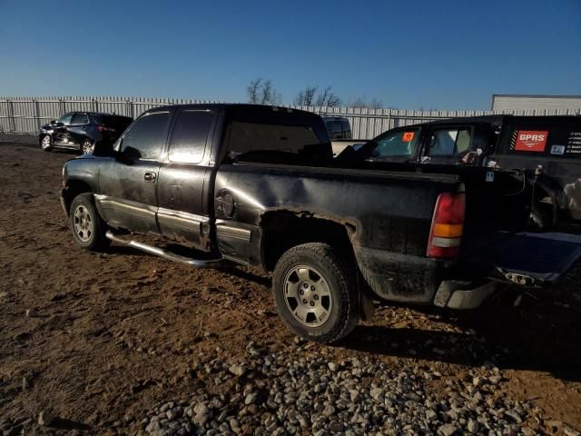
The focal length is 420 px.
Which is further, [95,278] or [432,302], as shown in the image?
[95,278]

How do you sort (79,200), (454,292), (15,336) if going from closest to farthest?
(454,292) < (15,336) < (79,200)

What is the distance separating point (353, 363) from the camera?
300cm

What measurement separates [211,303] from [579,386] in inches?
115

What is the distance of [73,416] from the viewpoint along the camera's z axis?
7.78 ft

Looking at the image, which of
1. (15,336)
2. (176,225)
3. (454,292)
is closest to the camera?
(454,292)

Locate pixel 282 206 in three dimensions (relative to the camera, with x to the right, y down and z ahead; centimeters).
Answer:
(-6, -9, 324)

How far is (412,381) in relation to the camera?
110 inches

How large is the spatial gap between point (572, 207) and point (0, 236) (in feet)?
25.7

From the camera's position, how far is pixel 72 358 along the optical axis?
2949 millimetres

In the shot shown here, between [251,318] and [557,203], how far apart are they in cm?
456

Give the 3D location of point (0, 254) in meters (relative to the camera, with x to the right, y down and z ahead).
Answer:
(-3.53, 0.45, 5.11)

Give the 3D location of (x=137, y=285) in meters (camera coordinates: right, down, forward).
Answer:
(-1.58, 0.70, 4.34)

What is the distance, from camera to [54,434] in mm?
2236

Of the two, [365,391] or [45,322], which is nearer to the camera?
[365,391]

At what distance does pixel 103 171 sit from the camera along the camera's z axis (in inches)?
197

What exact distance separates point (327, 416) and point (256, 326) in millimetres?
1237

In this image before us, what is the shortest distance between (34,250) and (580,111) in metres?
16.3

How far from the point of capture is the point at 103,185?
16.5 ft

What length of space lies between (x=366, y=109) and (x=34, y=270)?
16905mm

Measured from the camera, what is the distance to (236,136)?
13.1 feet

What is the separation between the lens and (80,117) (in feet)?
50.3

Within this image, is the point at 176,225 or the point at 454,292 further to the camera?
the point at 176,225
